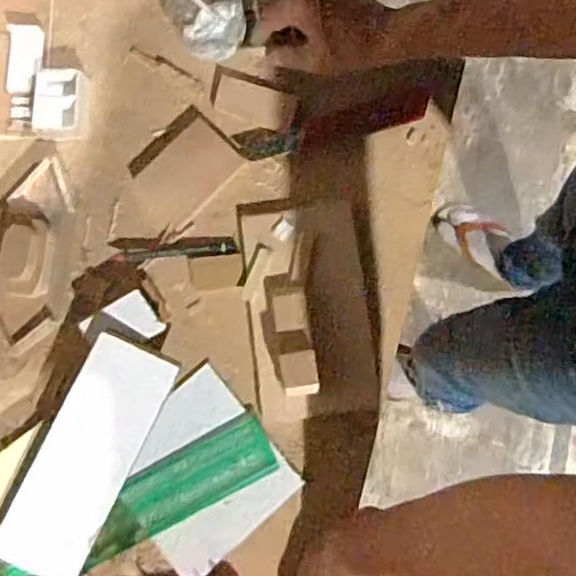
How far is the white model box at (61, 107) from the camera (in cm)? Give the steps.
Opposite edges: (58, 68), (58, 137)
Real size ≈ 6.4 cm
Size in pixels = 137 − 68 = 69 px
Focal length ≈ 630 px
Depth = focal length × real size ÷ size in pixels = 630 × 6.4 ÷ 69 = 58.4 cm
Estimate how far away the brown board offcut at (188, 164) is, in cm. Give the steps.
Opposite edges: (225, 134), (146, 216)
Real size ≈ 10.3 cm
Size in pixels = √((225 − 146)² + (216 − 134)²) = 114 px
Depth = focal length × real size ÷ size in pixels = 630 × 10.3 ÷ 114 = 56.9 cm
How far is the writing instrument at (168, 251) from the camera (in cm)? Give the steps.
Opposite edges: (117, 252), (238, 246)
Real size ≈ 10.8 cm
Size in pixels = √((238 − 117)² + (252 − 246)²) = 121 px
Depth = focal length × real size ÷ size in pixels = 630 × 10.8 ÷ 121 = 56.2 cm
